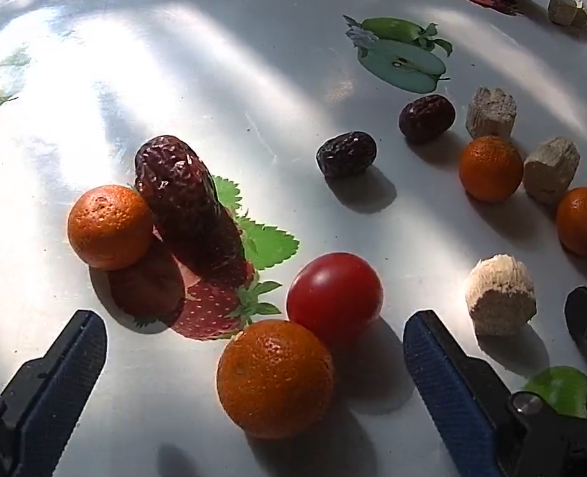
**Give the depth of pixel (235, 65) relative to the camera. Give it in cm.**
22.9 cm

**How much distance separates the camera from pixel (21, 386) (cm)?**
7.5 cm

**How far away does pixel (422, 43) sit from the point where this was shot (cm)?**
26.3 cm

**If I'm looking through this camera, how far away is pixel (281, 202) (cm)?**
17.9 cm

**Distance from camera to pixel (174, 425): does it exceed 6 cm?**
Yes

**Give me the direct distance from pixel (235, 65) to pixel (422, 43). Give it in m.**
0.133 m

